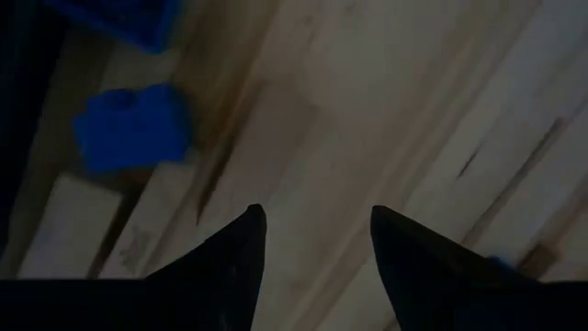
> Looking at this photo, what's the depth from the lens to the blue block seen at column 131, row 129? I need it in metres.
approx. 0.097 metres
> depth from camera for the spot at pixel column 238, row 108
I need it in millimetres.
approx. 134 millimetres
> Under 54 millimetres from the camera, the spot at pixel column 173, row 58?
no
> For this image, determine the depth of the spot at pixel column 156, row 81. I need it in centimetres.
approx. 12.2 centimetres
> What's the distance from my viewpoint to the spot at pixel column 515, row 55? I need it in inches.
approx. 6.0 inches
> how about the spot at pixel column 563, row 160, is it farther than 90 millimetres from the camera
yes
